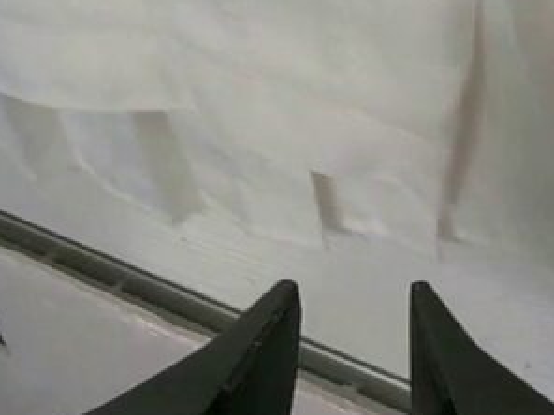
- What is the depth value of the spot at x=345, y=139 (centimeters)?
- 26.0 cm
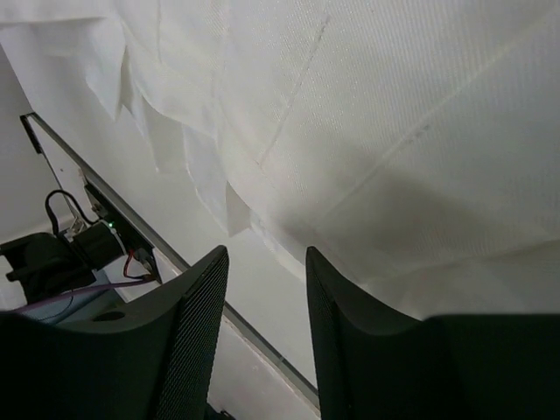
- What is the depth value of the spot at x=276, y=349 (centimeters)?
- 34.3 cm
